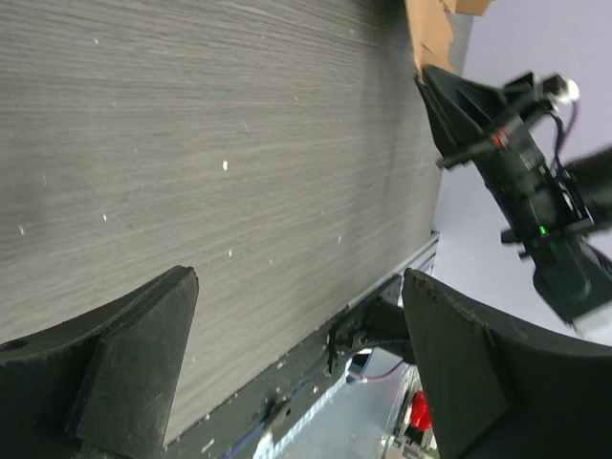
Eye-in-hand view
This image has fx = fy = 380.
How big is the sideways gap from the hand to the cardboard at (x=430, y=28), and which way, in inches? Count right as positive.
5
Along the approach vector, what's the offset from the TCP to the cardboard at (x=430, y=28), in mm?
304
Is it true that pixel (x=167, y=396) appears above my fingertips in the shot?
no
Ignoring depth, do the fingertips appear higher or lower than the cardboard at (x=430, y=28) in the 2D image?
lower
